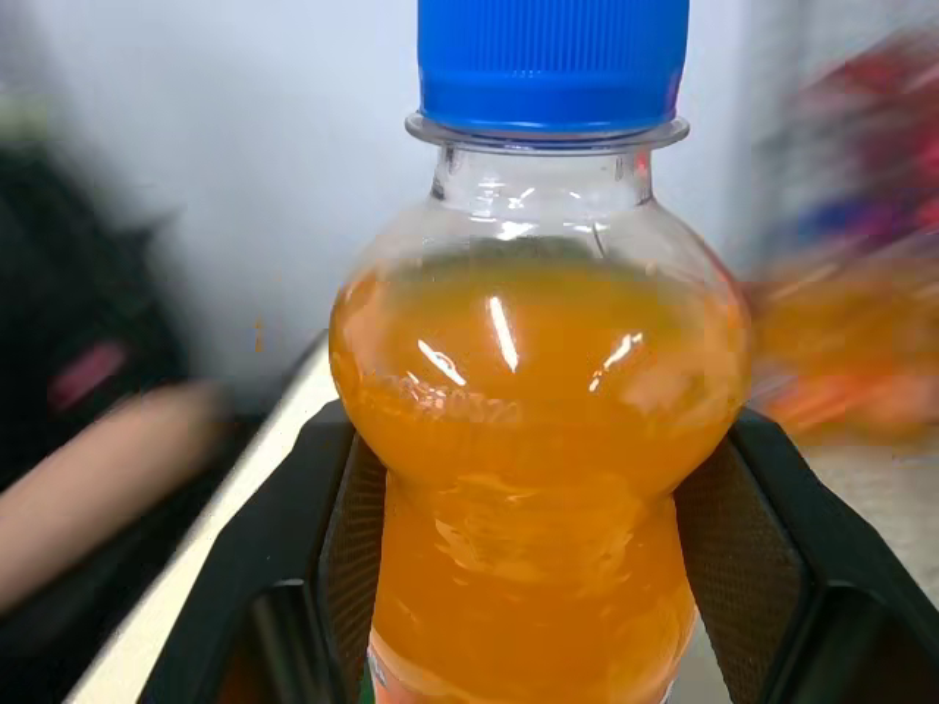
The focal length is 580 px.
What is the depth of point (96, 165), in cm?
84.3
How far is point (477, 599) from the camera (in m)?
0.082
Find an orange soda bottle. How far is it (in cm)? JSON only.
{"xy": [536, 442], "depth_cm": 6.4}
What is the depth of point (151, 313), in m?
0.782
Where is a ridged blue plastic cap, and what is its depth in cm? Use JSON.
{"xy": [553, 62], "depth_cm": 5.6}
